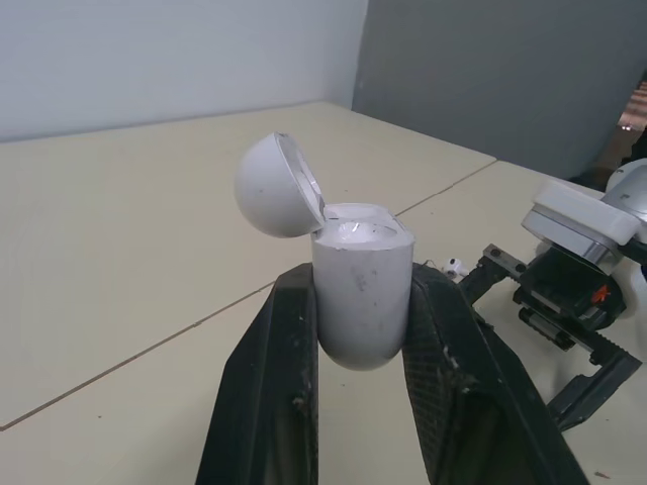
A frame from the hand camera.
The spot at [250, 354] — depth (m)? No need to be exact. It's 0.06 meters away.
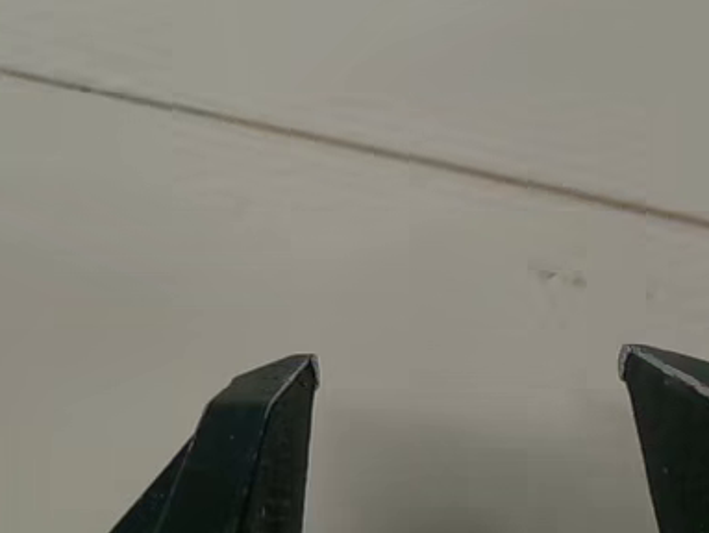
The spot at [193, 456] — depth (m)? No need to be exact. It's 0.07 meters away.
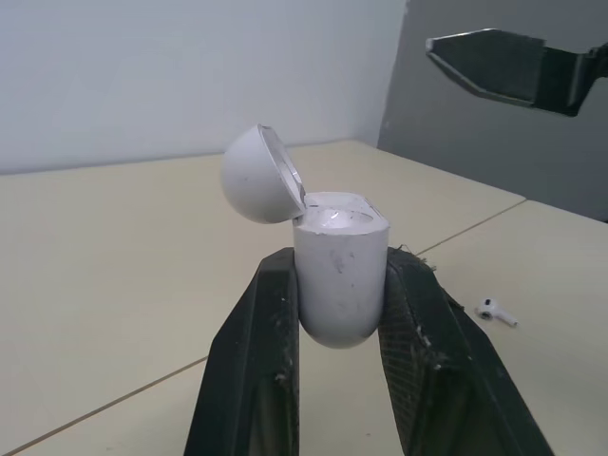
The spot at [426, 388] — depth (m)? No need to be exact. It's 0.06 meters away.
